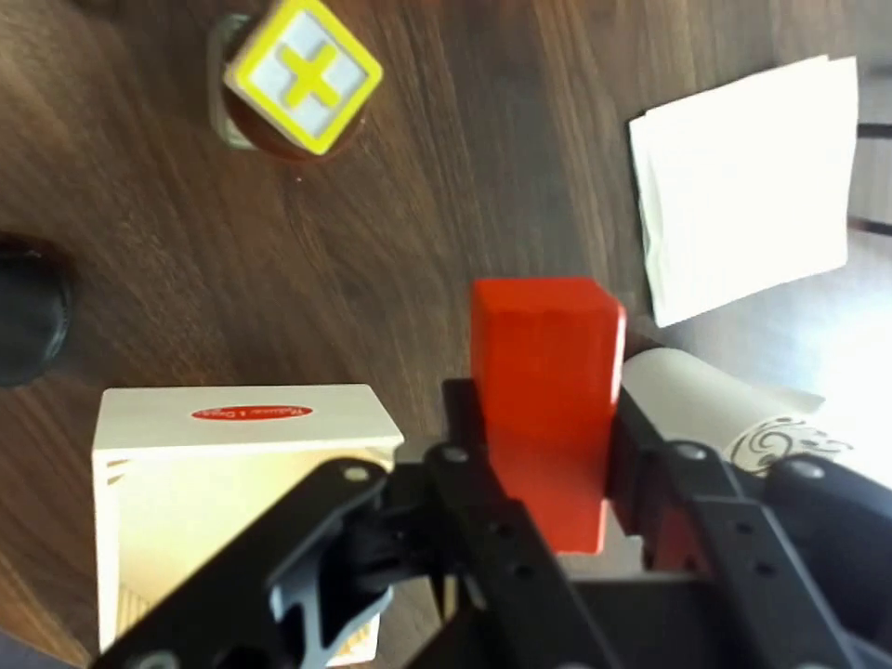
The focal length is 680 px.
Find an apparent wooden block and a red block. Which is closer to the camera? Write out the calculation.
Apparent wooden block: pixel (304, 73), depth ~ 16.9 cm
Red block: pixel (546, 357), depth ~ 14.3 cm
Compare the depths: 14.3 < 16.9
Answer: red block
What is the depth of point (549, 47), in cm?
33.8
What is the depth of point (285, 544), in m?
0.10
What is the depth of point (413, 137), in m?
0.33
